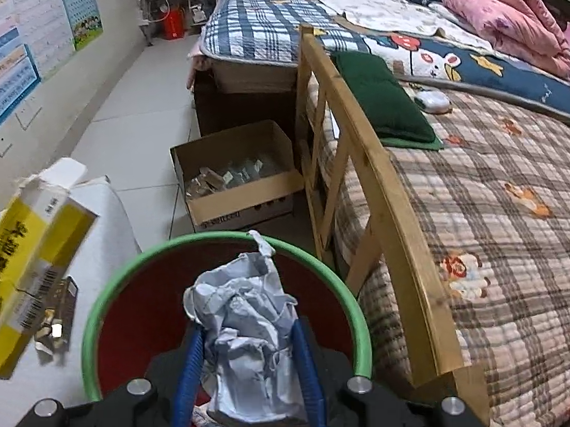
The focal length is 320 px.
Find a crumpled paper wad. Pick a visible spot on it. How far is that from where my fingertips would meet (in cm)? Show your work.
Where the fingertips would meet: pixel (251, 334), depth ≈ 12.9 cm
Crumpled paper wad: pixel (247, 335), depth ≈ 11.1 cm
Ahead = object depth - fingertip depth = 11.1 - 12.9 = -1.8 cm
Right of the fingertips ≈ -0.2 cm
Down from the fingertips ≈ -0.5 cm
Total distance = √(ahead² + right² + down²) = √((-1.8)² + (-0.2)² + (-0.5)²) = 1.9 cm
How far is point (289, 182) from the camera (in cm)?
77.6
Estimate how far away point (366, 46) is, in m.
0.69
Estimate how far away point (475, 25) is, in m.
0.86
